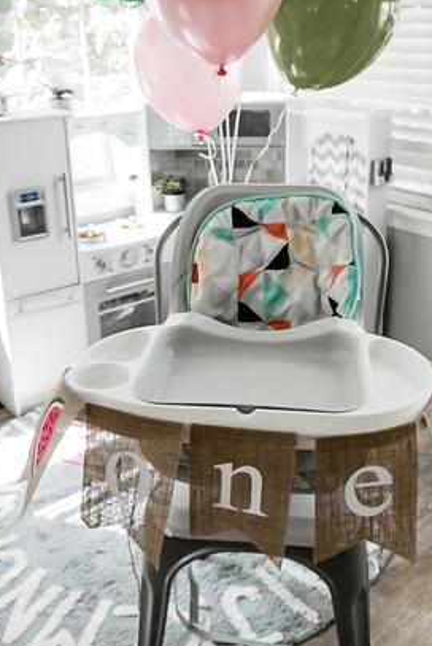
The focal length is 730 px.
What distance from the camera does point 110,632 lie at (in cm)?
189

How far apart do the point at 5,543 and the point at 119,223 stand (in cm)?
141

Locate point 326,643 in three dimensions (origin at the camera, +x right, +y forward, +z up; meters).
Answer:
(0.27, 1.84, -0.77)

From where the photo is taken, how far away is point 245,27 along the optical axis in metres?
1.23

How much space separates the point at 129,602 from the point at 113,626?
0.08 m

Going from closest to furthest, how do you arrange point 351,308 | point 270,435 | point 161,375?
point 270,435, point 161,375, point 351,308

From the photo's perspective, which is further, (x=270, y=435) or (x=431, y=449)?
(x=431, y=449)

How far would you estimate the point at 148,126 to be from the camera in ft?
10.0

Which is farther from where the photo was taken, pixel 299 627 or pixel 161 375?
pixel 299 627

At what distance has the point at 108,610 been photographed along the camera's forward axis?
1.96 m

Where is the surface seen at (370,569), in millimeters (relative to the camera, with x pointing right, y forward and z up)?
(427, 2061, -674)

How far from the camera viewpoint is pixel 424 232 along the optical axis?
273cm

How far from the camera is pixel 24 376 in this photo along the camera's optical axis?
283 cm

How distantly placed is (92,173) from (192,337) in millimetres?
1842

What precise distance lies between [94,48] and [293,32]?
1.94 metres

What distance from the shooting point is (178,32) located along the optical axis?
127cm

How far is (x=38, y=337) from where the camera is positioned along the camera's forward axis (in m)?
2.80

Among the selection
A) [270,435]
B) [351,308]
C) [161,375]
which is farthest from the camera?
[351,308]

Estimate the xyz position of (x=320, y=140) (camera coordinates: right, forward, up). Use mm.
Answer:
(399, 2751, 701)

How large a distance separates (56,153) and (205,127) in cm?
96

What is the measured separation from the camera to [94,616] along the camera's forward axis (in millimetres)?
1941

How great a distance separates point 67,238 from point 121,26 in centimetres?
112

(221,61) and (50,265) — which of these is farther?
(50,265)
